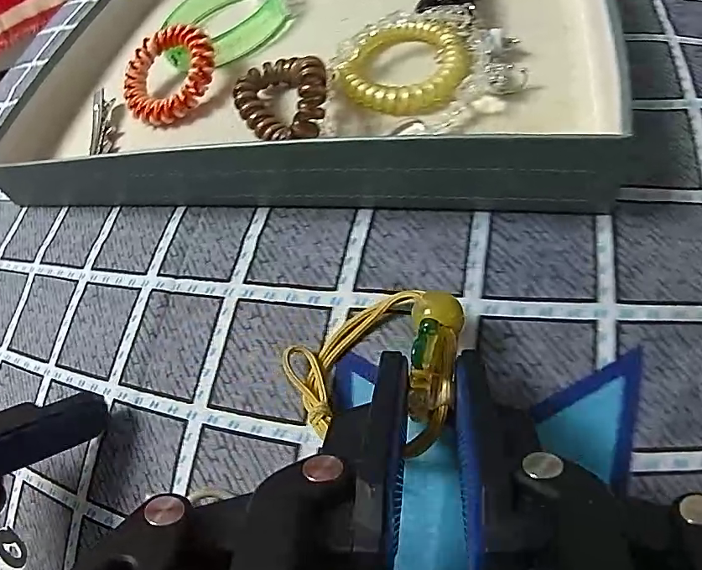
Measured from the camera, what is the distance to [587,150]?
0.124 m

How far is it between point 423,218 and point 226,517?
115 mm

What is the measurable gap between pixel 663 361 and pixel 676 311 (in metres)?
0.016

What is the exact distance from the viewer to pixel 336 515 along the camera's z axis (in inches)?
3.12

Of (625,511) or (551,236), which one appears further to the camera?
(551,236)

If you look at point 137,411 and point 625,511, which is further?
point 137,411

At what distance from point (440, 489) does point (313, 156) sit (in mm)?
101

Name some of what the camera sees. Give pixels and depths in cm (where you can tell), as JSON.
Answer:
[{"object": "grey tray", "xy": [305, 178], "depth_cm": 16.4}, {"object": "orange coil tie", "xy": [170, 75]}, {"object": "green bangle", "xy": [234, 11]}, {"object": "brown coil tie", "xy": [282, 95]}, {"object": "yellow cord bracelet", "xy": [439, 311]}, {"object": "yellow coil tie", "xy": [402, 64]}]

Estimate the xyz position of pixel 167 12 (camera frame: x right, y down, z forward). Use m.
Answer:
(-0.129, -0.176, 0.295)

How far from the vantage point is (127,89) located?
228mm

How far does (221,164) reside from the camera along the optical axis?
16.6 centimetres

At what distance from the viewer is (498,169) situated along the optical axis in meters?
0.140

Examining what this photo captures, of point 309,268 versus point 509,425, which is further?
point 309,268

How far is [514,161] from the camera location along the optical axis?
0.444 ft

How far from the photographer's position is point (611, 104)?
0.143 meters

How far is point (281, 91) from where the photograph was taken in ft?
0.699

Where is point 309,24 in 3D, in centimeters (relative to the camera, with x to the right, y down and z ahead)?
(-2.4, -12.9, 23.6)

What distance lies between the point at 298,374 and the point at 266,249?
48 mm
